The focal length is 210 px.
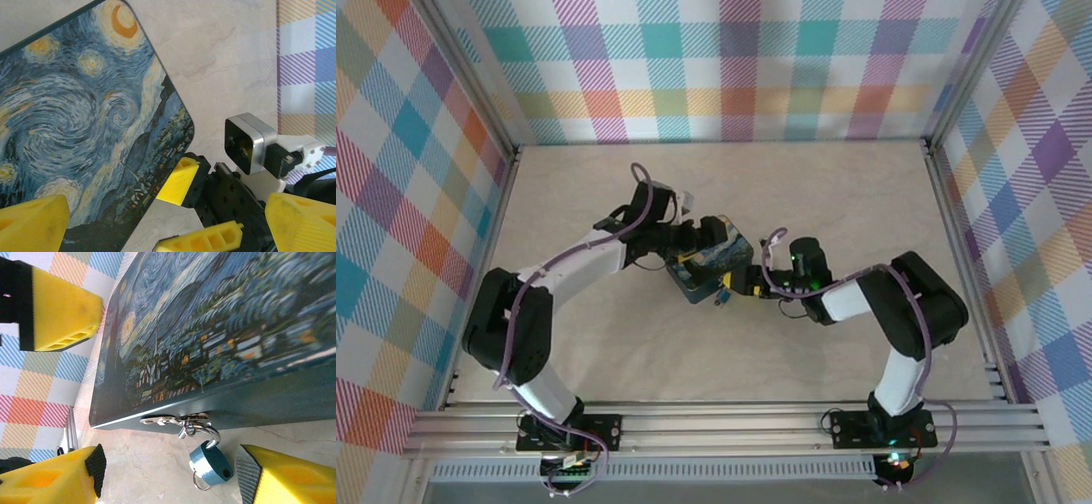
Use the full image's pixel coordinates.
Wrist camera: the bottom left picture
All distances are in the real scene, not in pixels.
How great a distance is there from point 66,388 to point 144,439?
0.527m

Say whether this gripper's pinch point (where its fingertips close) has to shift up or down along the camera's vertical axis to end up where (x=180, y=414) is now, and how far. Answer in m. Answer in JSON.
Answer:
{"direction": "up", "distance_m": 0.020}

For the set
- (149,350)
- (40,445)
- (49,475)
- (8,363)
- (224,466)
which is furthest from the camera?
(40,445)

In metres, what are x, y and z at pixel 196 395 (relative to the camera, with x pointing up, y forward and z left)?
(-0.005, 0.063, -0.010)

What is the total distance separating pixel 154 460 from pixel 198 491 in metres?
0.066

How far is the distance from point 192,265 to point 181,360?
41 millimetres

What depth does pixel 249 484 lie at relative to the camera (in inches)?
3.10

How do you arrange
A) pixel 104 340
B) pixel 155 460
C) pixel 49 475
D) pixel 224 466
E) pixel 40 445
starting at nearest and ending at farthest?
1. pixel 49 475
2. pixel 224 466
3. pixel 104 340
4. pixel 155 460
5. pixel 40 445

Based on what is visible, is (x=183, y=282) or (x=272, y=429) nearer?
(x=183, y=282)

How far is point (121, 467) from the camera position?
0.859ft

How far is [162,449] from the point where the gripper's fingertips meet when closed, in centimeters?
11.0

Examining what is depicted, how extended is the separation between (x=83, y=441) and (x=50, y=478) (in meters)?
0.403

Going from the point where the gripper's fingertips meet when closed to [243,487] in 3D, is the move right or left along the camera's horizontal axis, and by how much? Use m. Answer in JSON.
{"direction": "right", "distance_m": 0.031}

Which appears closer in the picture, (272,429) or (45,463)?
(45,463)

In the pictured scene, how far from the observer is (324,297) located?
0.126 feet

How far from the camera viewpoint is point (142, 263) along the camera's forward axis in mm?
140

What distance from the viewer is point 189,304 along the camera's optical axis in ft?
0.256

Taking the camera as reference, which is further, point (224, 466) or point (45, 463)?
point (224, 466)

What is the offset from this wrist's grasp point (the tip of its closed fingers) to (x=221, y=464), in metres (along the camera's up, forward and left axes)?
(-0.017, 0.031, -0.032)

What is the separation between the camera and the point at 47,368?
0.622 meters

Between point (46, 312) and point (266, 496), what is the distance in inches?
6.37

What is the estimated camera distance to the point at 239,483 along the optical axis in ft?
0.292

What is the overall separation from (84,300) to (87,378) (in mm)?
473

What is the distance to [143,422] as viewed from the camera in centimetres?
10.2

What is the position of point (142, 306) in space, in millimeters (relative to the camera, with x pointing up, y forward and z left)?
(42, 121, 13)

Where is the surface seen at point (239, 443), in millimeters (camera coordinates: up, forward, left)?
(-41, 131, -47)

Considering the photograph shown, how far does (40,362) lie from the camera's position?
1.999 feet
